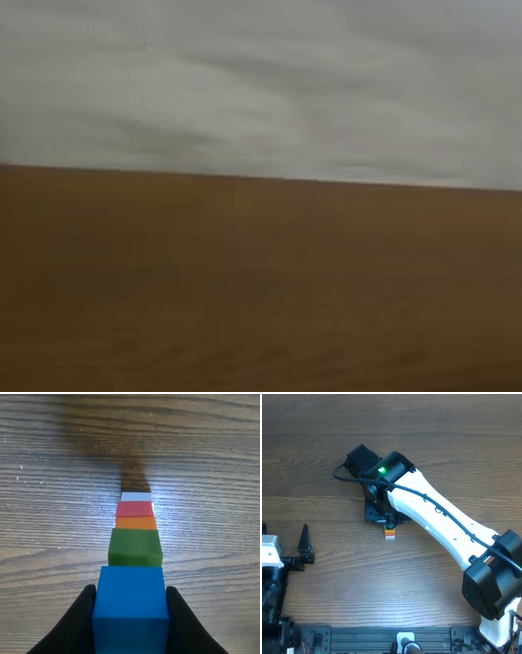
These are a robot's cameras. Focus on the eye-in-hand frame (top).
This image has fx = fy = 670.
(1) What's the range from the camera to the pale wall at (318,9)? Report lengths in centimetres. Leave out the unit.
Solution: 59.1
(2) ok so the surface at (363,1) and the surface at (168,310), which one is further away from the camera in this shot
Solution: surface at (363,1)
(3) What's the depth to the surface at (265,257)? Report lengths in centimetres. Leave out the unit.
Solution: 51.6
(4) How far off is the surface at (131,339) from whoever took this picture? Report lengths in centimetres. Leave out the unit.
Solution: 41.7
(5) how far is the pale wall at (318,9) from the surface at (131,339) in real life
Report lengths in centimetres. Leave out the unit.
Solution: 33.1
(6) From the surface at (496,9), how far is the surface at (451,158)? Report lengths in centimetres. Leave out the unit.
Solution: 13.9
